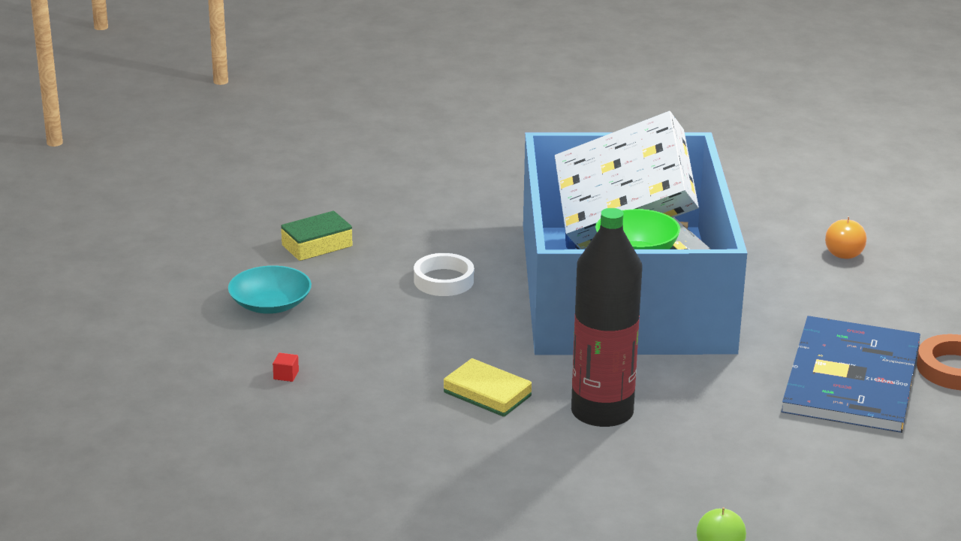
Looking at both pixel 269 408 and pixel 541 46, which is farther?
pixel 541 46

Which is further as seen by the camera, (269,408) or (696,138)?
(696,138)

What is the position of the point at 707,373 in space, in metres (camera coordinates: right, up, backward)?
(0.329, -0.148, -2.757)

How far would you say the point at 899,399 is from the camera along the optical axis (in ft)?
8.76

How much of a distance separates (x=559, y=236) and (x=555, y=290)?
37.5cm

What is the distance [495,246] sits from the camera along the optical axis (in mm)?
3079

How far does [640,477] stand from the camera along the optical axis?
2.53 meters

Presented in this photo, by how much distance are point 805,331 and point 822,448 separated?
0.28m

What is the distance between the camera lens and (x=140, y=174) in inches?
129.56

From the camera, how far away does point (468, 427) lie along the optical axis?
8.624ft

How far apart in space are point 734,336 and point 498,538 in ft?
1.85

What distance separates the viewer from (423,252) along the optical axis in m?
3.06

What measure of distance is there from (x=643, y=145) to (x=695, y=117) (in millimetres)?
611

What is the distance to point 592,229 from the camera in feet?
9.57

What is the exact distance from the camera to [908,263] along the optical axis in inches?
119.90

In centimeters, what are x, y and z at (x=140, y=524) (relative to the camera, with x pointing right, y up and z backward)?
(-43.5, -32.4, -243.2)

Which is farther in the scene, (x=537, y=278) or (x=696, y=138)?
(x=696, y=138)
